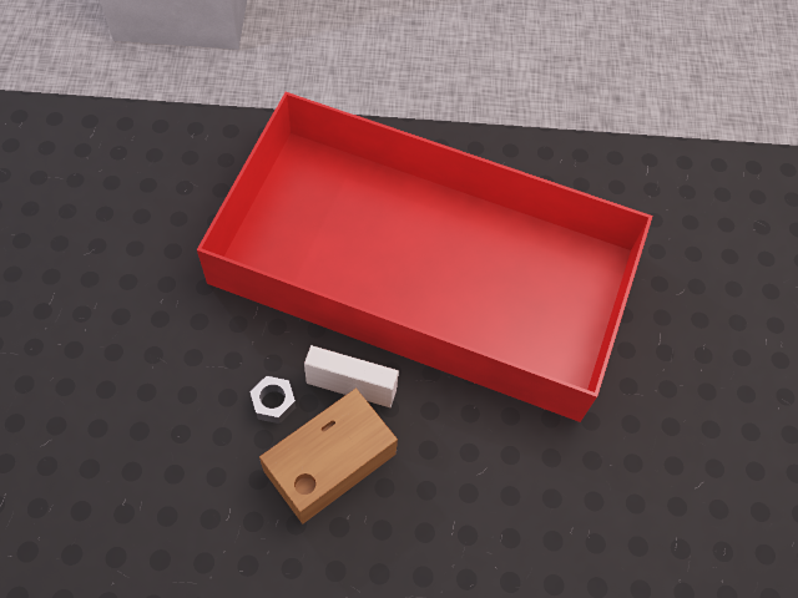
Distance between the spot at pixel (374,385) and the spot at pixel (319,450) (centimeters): 6.7
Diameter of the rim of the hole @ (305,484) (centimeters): 1.6
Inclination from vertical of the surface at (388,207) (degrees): 90
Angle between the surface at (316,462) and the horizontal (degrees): 0
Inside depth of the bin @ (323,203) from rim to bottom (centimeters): 5.7
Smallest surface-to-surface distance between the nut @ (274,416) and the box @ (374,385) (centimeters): 1.4
